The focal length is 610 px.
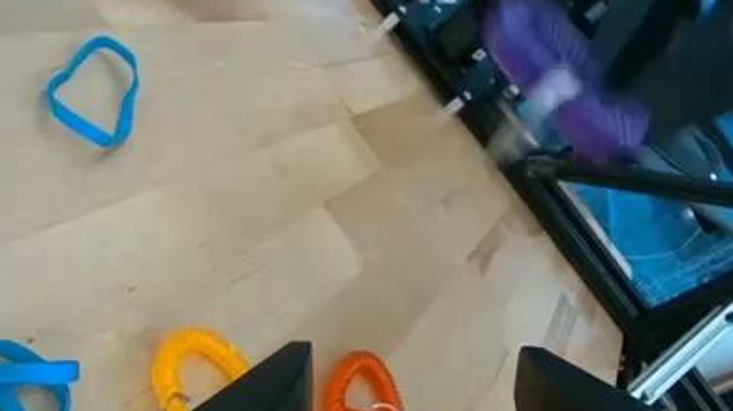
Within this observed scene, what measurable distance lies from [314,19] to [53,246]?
34.3cm

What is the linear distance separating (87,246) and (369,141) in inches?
10.22

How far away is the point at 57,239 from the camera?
0.772 feet

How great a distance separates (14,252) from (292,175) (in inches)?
7.01

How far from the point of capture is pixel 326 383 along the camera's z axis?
0.292 meters

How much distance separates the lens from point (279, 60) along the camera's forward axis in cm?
43.9

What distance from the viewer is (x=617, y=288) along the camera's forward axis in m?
0.632

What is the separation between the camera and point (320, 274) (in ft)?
1.107

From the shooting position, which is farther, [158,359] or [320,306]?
[320,306]

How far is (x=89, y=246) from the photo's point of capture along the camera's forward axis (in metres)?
0.244

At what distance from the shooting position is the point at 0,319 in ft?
0.663

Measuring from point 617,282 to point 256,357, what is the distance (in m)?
0.485

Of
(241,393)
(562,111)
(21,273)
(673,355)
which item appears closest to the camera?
(241,393)

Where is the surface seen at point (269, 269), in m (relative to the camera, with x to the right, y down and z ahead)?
(-0.050, 0.033, 0.311)

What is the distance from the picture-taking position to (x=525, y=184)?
0.632 metres

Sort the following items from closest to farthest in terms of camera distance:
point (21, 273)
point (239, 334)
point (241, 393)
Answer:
1. point (241, 393)
2. point (21, 273)
3. point (239, 334)

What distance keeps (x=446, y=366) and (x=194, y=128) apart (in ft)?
0.671

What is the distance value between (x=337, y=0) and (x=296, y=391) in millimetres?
535

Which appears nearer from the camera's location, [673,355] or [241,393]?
[241,393]

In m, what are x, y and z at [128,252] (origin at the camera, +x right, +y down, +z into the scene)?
(-0.102, 0.020, 0.256)

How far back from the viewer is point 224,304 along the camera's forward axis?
10.88 inches

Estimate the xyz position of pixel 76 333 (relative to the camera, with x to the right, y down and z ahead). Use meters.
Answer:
(-0.108, 0.047, 0.218)

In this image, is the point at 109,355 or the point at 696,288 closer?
the point at 109,355
